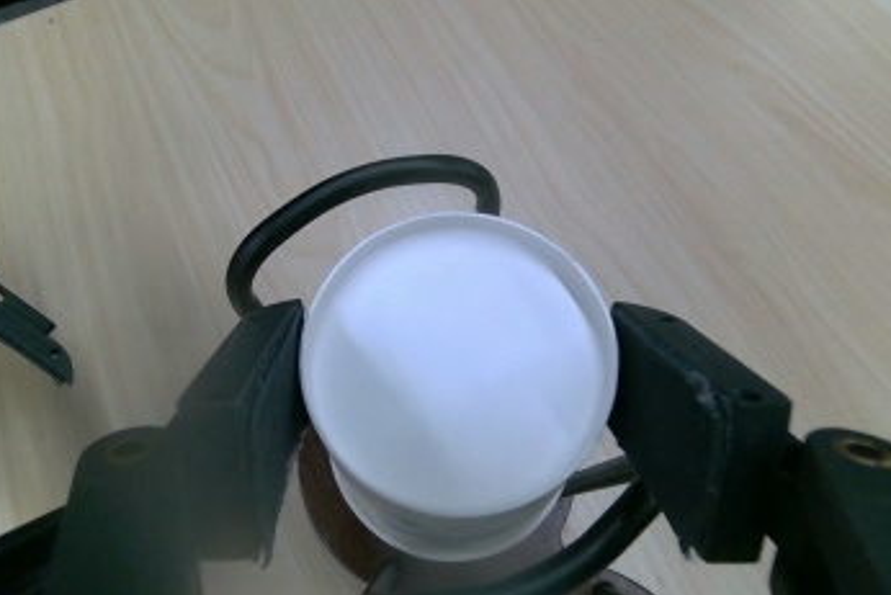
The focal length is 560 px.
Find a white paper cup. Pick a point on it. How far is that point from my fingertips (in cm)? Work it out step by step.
Where the fingertips would meet: at (449, 349), depth ≈ 11.2 cm
White paper cup: at (462, 356), depth ≈ 8.3 cm
Forward = object depth - fingertip depth = 8.3 - 11.2 = -2.9 cm
Right of the fingertips ≈ -0.1 cm
Down from the fingertips ≈ -0.1 cm
Straight-line distance = sqrt(forward^2 + right^2 + down^2) = sqrt((-2.9)^2 + (-0.1)^2 + (-0.1)^2) = 2.9 cm
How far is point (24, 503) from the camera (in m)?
0.226
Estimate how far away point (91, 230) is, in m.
0.274
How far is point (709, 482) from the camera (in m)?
0.070
